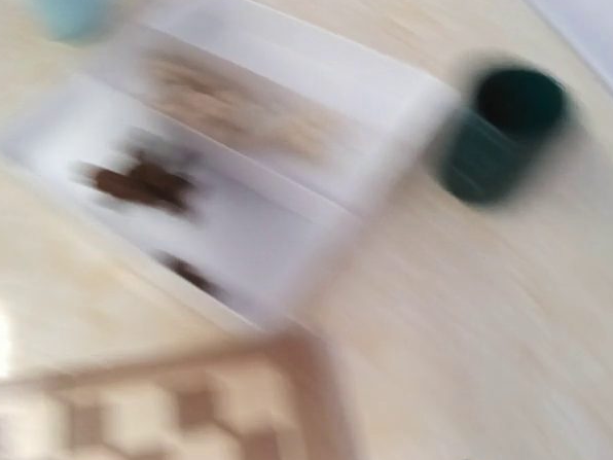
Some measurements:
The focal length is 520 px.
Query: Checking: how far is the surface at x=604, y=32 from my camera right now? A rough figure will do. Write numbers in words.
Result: Fifty-one centimetres
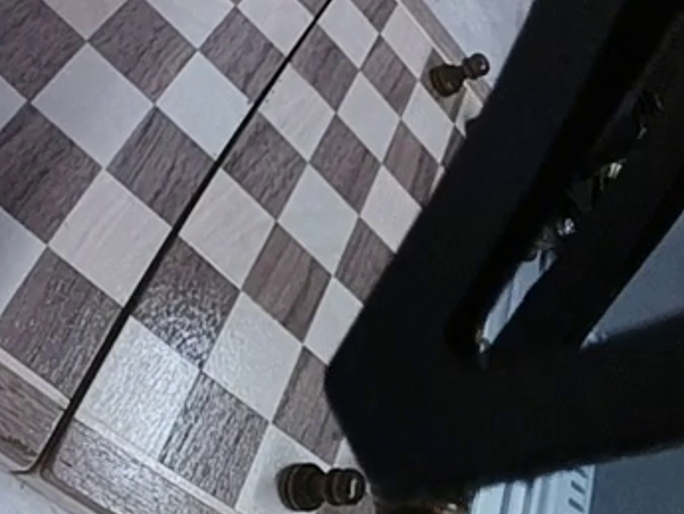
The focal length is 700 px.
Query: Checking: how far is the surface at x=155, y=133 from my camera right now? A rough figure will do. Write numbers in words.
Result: Twenty-one centimetres
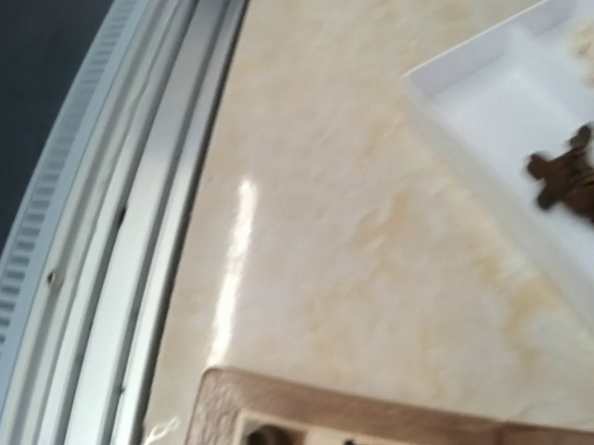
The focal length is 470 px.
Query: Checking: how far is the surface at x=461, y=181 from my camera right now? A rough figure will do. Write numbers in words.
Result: Twenty-eight centimetres
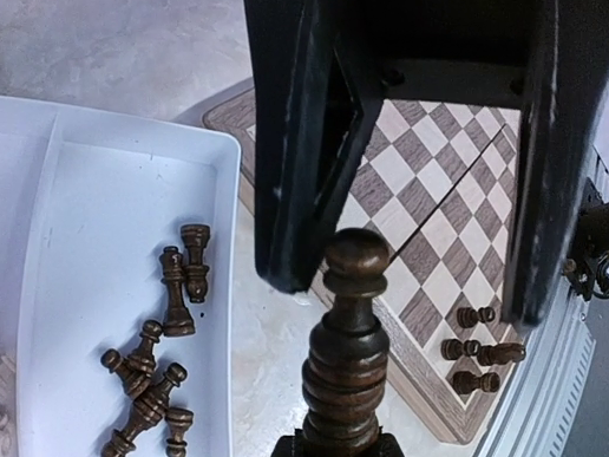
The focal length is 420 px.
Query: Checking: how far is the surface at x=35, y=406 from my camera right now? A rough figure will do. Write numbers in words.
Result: Seventeen centimetres
